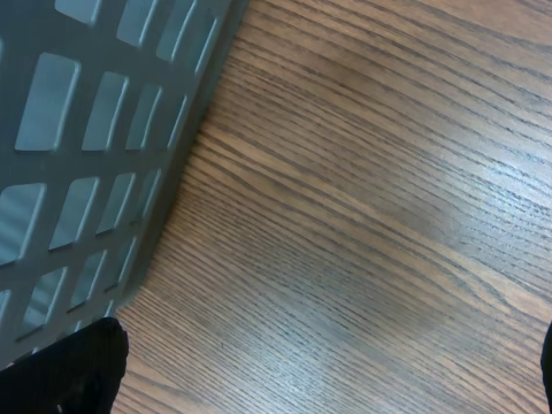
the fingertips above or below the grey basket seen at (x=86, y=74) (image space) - Below.
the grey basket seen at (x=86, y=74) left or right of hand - Left.
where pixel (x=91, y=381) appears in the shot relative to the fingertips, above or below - Below.
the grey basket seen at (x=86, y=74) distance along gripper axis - 6 cm.
